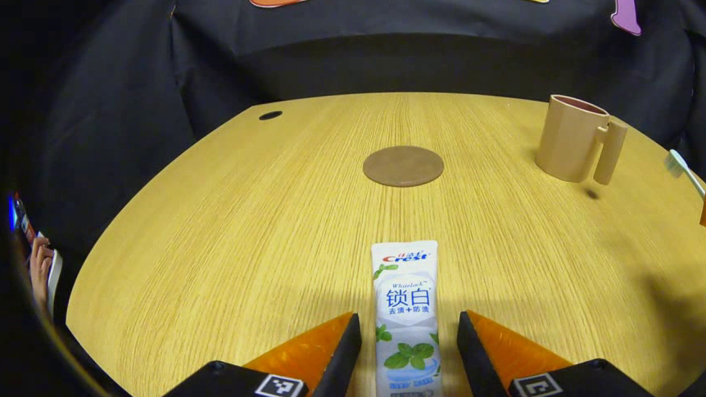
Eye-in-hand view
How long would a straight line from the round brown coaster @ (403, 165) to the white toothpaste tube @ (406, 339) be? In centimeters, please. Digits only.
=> 21.5
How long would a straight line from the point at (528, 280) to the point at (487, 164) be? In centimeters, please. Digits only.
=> 17.7
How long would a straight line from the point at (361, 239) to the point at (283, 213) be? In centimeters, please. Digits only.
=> 8.7
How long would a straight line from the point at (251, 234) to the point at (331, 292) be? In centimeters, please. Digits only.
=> 10.4
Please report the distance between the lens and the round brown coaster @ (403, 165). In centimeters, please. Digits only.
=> 29.1
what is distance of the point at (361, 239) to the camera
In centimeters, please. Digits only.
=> 20.4
